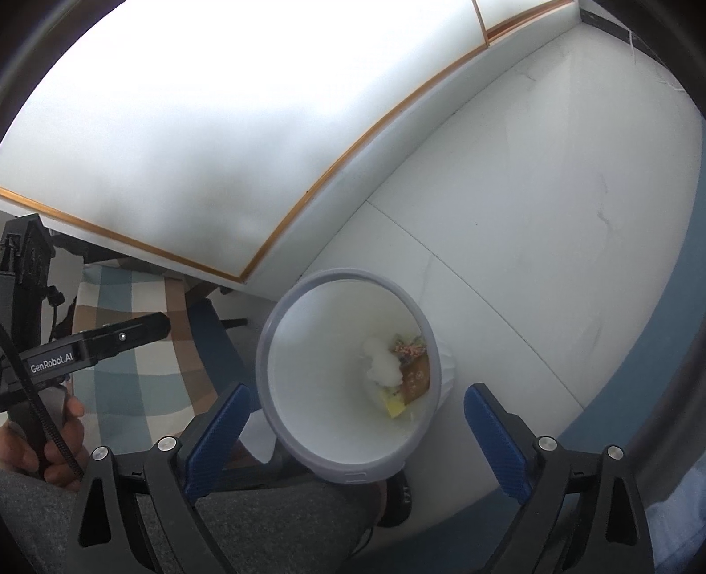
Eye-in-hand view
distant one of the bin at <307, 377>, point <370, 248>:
Point <370, 248>
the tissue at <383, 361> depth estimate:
416 mm
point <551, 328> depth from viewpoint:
316 mm
